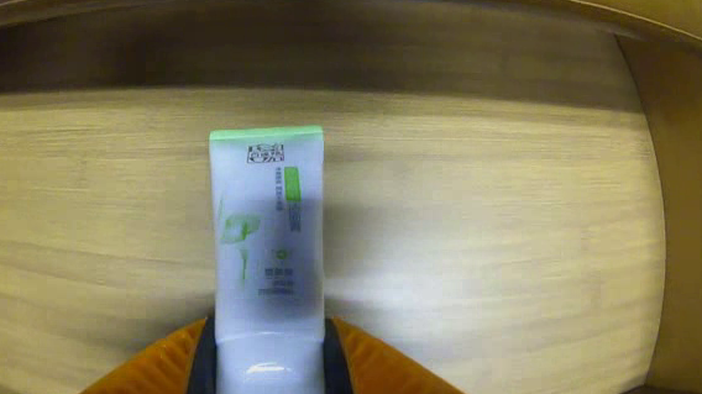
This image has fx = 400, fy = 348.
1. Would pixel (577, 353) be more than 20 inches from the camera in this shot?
nope
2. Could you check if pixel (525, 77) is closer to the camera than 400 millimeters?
yep
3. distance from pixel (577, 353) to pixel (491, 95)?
17.7 centimeters
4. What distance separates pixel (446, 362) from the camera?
18.3 centimeters or so.
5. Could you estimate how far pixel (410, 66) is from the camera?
Somewhere near 20.6 centimeters.
